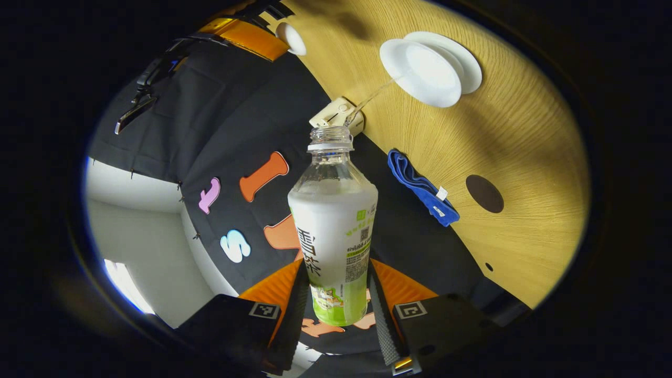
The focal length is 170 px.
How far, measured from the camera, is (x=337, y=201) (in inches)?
3.06

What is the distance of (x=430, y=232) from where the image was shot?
53.6 centimetres

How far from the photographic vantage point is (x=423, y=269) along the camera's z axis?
1.646 ft

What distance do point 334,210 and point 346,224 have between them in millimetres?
11

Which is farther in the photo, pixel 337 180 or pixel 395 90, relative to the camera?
pixel 395 90

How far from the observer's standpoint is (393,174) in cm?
63.8

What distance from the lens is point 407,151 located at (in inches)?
19.32

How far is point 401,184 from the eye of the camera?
2.046 ft

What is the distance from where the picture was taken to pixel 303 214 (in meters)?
0.08

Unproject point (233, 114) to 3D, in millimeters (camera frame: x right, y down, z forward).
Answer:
(-463, -400, 579)

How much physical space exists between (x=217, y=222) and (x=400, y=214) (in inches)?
37.18

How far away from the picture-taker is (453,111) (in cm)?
16.8

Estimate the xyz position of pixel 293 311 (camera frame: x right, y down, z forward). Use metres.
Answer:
(-0.022, 0.070, 0.064)

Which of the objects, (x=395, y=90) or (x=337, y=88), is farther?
(x=337, y=88)

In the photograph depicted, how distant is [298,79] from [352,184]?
745mm

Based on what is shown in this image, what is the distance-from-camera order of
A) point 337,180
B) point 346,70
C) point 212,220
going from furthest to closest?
point 212,220, point 346,70, point 337,180

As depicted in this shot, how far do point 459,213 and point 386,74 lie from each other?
47.4 centimetres
